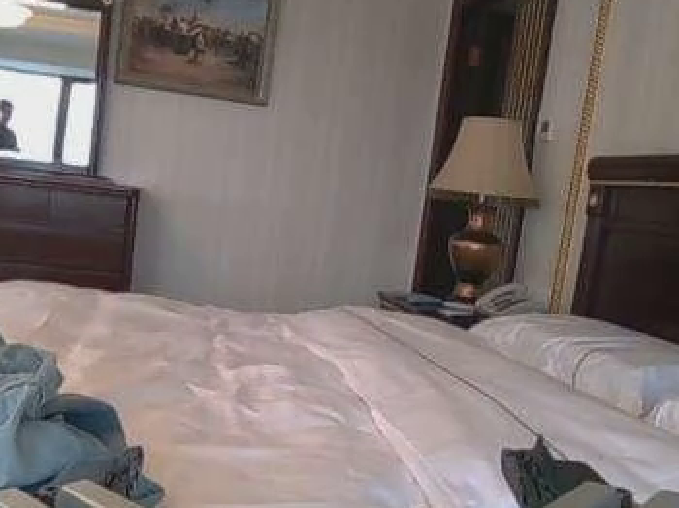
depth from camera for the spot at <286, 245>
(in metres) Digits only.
4.22
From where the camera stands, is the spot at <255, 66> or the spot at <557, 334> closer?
spot at <557, 334>
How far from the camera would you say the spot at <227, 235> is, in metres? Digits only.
4.14
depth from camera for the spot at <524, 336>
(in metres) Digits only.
2.16
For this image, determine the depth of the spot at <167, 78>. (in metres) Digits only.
3.97
